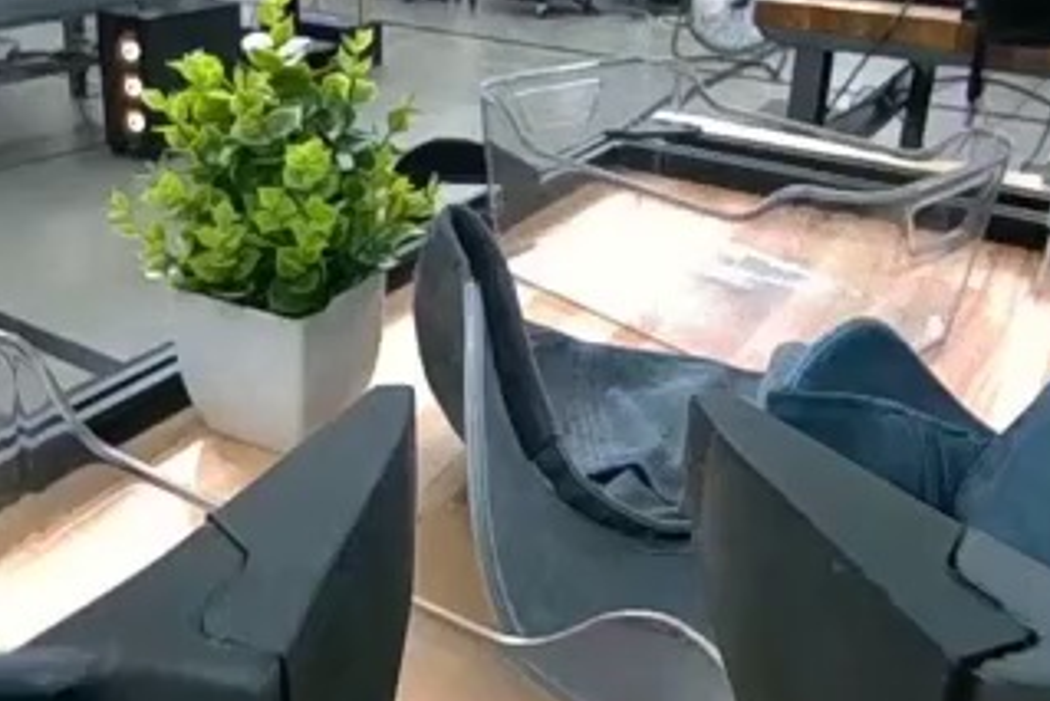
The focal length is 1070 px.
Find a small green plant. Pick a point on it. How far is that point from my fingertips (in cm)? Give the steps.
Where the fingertips would meet: pixel (573, 445), depth ≈ 11.0 cm
Small green plant: pixel (281, 212), depth ≈ 39.0 cm
Forward = object depth - fingertip depth = 39.0 - 11.0 = 28.0 cm
Right of the fingertips ≈ -8.1 cm
Down from the fingertips ≈ -3.6 cm
Straight-line distance = √(forward² + right² + down²) = √(28.0² + (-8.1)² + (-3.6)²) = 29.4 cm
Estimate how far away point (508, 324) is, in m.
0.390
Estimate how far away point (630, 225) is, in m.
0.729
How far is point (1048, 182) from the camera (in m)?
0.795
